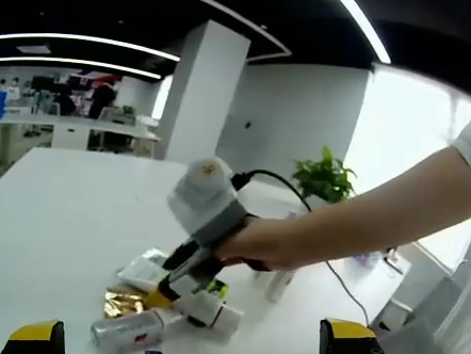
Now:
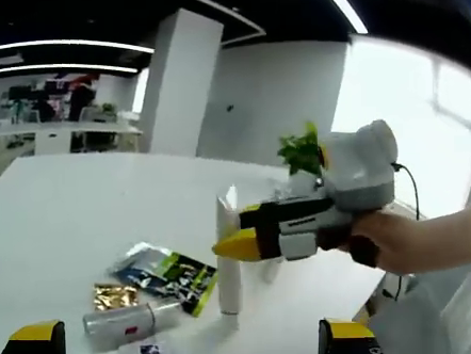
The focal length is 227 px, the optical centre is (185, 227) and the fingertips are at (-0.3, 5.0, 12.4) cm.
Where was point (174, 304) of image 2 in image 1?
[182, 315]
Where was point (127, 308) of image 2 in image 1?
[136, 316]
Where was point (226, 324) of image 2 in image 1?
[230, 339]
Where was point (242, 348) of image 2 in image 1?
out of view
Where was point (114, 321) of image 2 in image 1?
[123, 329]
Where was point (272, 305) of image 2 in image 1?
[276, 324]
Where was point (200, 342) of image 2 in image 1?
[204, 353]
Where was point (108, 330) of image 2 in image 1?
[117, 337]
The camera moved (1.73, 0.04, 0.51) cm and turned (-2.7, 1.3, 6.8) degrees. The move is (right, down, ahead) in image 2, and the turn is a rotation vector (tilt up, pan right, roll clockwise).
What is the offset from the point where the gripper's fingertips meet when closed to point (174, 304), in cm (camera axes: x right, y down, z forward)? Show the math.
Match in image 1: (182, 315)
Lens distortion: too large to triangulate
Depth ~ 28.3 cm
Right of the camera ~ -1.5 cm
Down from the camera ~ 10.0 cm
From the fingertips = (right, down, depth) - fingertips = (-1.5, 10.0, 28.3) - (-0.3, 5.0, 12.4) = (-1.2, 5.0, 15.9) cm
Between the fingers? no
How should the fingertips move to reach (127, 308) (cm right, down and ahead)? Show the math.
Match in image 1: (136, 316)
Lens distortion: too large to triangulate
Depth ~ 24.7 cm
Right of the camera ~ -6.9 cm
Down from the camera ~ 9.5 cm
From the fingertips = (right, down, depth) - fingertips = (-6.9, 9.5, 24.7) - (-0.3, 5.0, 12.4) = (-6.6, 4.5, 12.3) cm
Between the fingers? no
